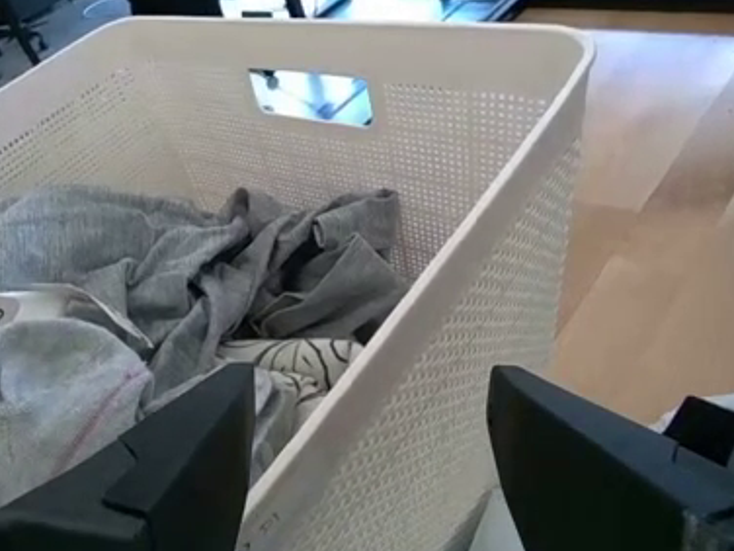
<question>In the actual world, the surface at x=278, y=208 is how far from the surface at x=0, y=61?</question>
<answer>4091 millimetres</answer>
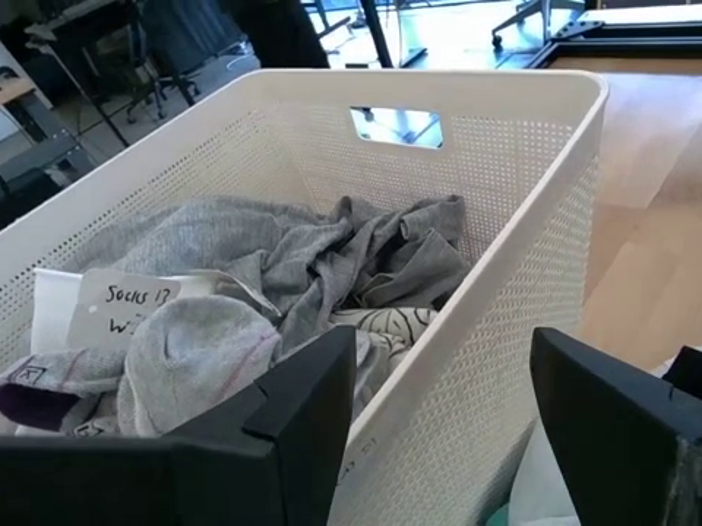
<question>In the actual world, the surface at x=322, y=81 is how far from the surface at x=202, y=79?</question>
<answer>4378 millimetres</answer>
